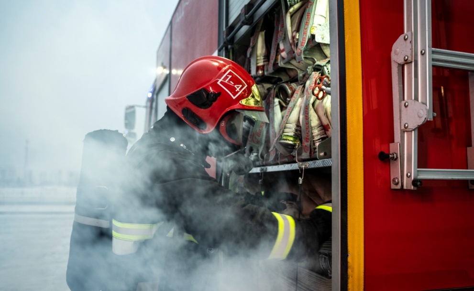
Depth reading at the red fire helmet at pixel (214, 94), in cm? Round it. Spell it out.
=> One hundred thirty-seven centimetres
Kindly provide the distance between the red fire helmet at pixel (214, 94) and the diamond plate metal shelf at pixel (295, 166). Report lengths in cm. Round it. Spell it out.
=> Forty-one centimetres
